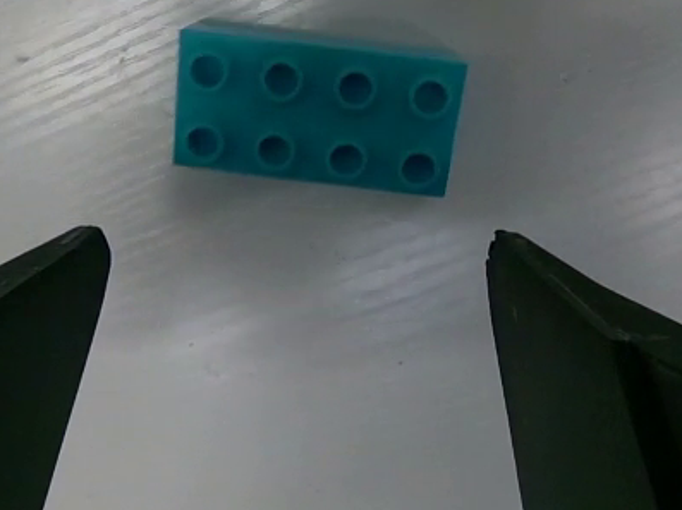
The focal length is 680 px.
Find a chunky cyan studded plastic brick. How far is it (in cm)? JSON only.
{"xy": [275, 102], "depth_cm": 14.9}
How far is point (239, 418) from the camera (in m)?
0.198
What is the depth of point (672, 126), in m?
0.165
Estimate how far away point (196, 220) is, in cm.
18.0
